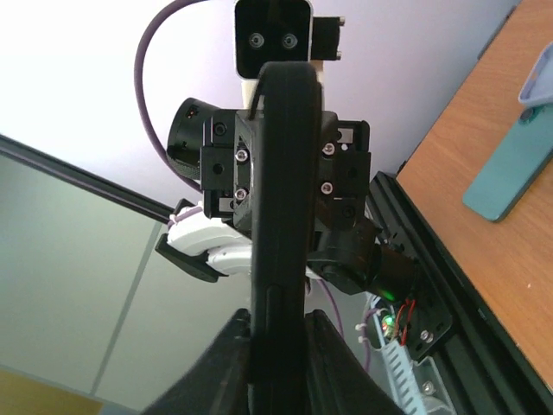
State whether the phone appears left or right of the gripper.
right
Tell me how much farther the gripper must advance to line up with the phone.
about 10.6 in
